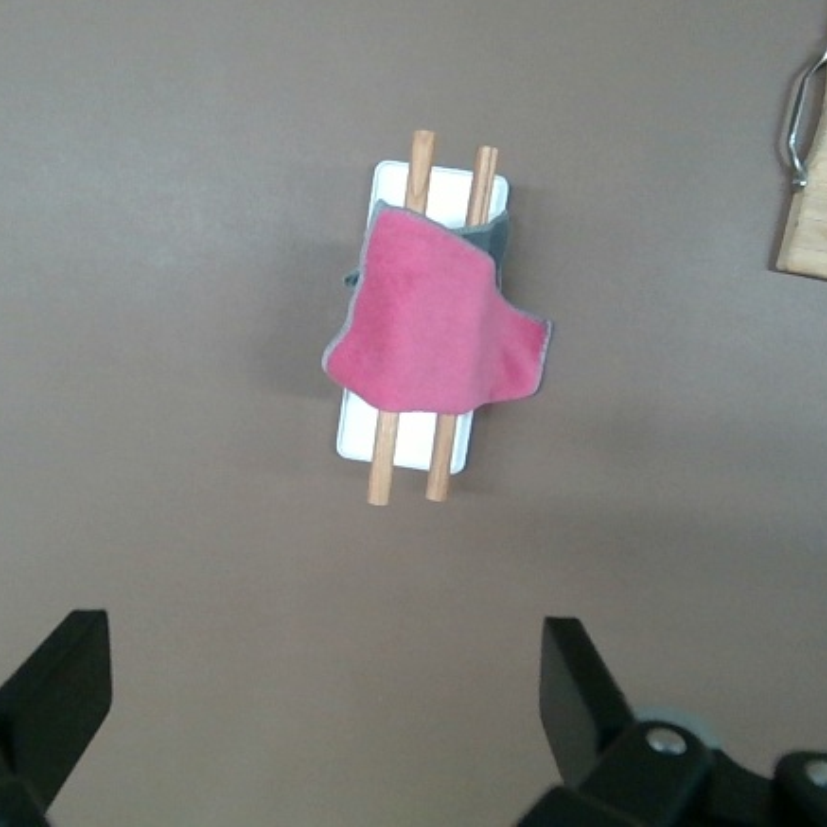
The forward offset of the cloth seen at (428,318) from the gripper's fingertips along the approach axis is 31.8cm.
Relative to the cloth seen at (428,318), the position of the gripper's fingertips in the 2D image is lower.
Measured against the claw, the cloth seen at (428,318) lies right.
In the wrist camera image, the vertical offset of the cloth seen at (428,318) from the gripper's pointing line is 7.5cm up.
